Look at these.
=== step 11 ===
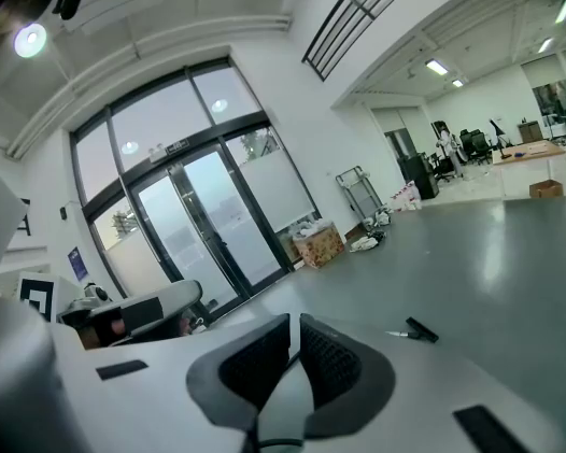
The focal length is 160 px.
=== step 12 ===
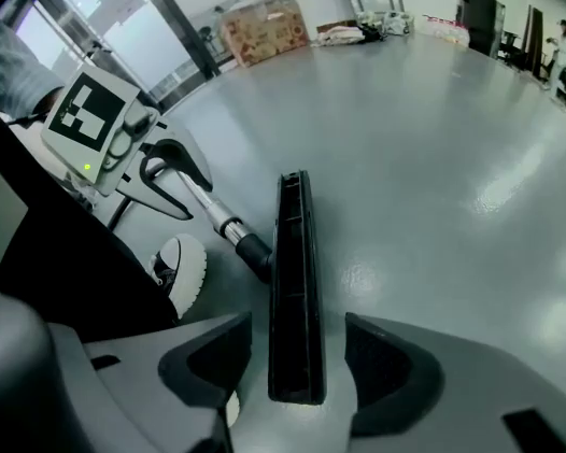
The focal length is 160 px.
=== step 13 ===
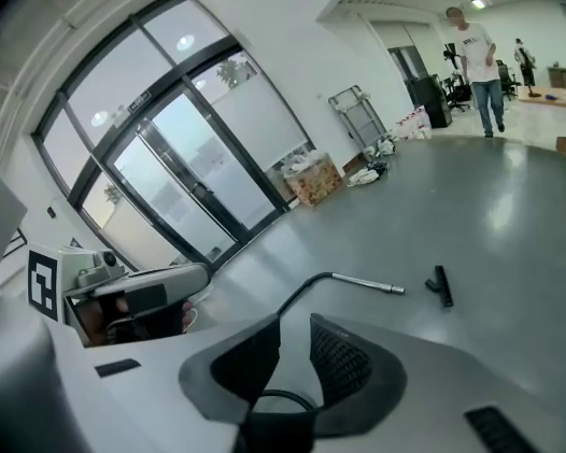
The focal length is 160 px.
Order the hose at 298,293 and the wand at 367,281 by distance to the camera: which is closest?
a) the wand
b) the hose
a)
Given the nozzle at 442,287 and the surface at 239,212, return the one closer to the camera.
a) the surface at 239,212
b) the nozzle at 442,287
b)
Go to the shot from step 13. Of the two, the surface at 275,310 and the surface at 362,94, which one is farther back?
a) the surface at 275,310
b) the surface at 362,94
b)
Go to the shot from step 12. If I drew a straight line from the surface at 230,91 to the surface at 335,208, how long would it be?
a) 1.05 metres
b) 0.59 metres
a)
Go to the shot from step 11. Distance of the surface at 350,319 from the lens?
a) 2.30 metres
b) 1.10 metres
b)
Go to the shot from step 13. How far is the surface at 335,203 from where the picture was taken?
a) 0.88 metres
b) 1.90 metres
b)
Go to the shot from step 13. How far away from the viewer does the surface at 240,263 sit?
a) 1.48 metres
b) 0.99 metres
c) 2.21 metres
c)
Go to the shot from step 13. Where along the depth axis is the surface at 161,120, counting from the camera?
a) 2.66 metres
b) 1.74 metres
b)
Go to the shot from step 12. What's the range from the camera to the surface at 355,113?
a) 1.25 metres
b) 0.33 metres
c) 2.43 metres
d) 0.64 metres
b)
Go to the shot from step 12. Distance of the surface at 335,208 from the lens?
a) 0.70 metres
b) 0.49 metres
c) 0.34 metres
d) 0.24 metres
d)
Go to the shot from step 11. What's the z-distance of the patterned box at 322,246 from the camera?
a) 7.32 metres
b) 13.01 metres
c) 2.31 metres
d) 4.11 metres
c)
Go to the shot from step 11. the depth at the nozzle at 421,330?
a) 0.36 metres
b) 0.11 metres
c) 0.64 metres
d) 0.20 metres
c)
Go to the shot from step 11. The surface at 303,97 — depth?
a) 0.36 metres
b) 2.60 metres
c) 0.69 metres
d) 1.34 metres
b)
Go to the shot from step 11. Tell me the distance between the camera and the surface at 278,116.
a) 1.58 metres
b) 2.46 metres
b)
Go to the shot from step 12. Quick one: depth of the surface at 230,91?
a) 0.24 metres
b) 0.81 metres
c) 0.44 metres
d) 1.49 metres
b)
